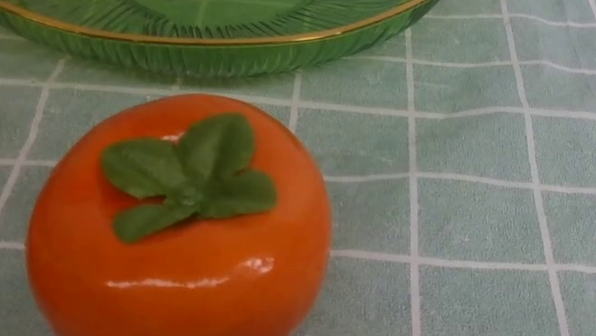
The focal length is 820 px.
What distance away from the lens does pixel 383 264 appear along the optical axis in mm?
276

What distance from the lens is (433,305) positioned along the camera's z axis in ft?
0.866

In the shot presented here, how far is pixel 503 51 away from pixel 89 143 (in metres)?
0.201

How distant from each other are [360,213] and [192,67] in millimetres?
93

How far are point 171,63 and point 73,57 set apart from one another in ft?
0.167

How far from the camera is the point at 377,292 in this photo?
0.880 feet

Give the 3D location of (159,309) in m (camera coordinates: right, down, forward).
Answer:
(-0.033, 0.034, 0.205)

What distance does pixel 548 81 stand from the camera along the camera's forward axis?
0.348 m

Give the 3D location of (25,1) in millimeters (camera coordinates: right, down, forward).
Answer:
(-118, -73, 381)

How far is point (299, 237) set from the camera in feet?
0.720

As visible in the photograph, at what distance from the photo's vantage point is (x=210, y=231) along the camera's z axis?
21.2 centimetres

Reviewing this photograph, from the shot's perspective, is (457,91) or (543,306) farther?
(457,91)

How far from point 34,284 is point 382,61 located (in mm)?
188

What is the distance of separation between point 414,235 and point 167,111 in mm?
96

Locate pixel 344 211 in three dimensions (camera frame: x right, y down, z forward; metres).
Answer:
(0.016, 0.016, 0.294)

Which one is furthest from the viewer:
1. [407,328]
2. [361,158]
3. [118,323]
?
[361,158]

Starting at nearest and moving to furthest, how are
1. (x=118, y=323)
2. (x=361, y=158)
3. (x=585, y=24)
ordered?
(x=118, y=323) → (x=361, y=158) → (x=585, y=24)

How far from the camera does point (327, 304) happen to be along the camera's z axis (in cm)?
26.5

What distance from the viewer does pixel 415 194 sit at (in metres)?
0.300

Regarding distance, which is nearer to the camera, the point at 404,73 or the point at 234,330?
the point at 234,330

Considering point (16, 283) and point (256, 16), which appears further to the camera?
point (256, 16)

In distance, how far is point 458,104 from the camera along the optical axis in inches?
13.30
